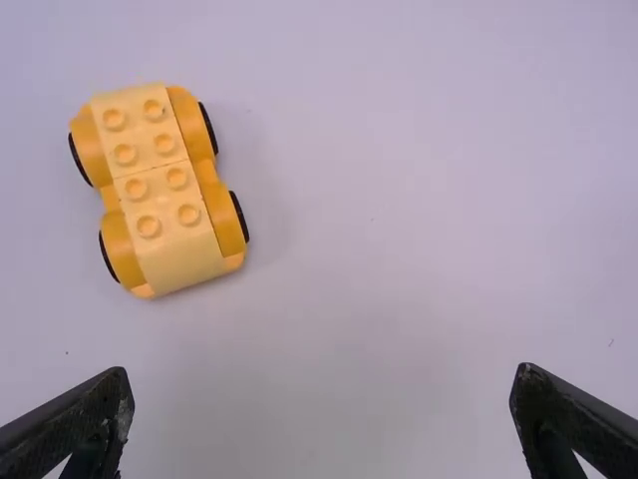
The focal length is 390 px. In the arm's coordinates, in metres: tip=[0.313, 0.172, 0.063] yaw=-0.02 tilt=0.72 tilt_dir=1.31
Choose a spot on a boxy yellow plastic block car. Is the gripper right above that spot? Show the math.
Boxy yellow plastic block car: pixel (173, 232)
Spot straight below the gripper: (281, 364)
Offset right in the picture ≈ -0.048 m
Offset up in the picture ≈ 0.054 m
Picture right, in the arm's axes = (cos(yaw), sin(yaw)) = (cos(-0.02), sin(-0.02)) = (1.000, -0.020)
Picture up, in the arm's axes = (-sin(yaw), cos(yaw)) = (0.020, 1.000)
Move = offset right * picture right + offset up * picture up = -0.048 * (1.000, -0.020) + 0.054 * (0.020, 1.000) = (-0.047, 0.055) m
New position = tip + move = (0.313, 0.172) + (-0.047, 0.055) = (0.266, 0.227) m
Length of the move = sqrt((-0.047)^2 + 0.055^2) = 0.072 m
Lined up (within 0.02 m)? 0.072 >= 0.02, so no
